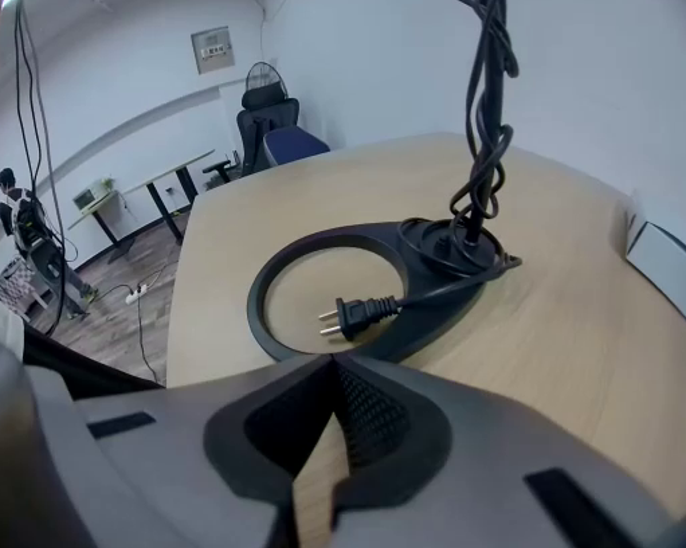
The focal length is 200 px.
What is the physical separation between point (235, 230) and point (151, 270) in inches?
81.62

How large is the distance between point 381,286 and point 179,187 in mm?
3319

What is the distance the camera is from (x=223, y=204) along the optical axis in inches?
13.59

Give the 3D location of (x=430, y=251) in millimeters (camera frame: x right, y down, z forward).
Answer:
(70, -17, 155)

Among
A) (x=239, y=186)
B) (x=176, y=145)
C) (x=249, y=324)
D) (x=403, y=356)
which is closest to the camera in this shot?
(x=403, y=356)

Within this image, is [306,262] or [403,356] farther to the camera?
[306,262]

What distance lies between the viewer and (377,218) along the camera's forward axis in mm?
246

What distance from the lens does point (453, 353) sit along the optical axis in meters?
0.12

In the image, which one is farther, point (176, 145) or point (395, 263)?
point (176, 145)

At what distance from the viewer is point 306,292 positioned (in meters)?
0.17

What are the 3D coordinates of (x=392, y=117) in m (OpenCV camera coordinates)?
(0.286, -0.876, 0.937)

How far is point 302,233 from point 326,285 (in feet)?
0.31

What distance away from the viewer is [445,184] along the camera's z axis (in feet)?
1.00

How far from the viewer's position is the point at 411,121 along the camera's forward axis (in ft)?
2.81

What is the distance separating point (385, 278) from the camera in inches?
6.79

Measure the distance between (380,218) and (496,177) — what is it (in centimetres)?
29.5

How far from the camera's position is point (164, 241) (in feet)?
6.13

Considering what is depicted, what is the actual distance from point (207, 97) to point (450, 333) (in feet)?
10.13

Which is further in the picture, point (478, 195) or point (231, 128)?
point (231, 128)

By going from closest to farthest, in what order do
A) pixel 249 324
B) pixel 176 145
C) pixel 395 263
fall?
pixel 249 324
pixel 395 263
pixel 176 145

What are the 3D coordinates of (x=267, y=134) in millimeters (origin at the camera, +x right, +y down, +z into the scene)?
(-348, -638, 777)

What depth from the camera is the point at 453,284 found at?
129 mm

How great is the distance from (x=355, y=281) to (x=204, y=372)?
139 mm
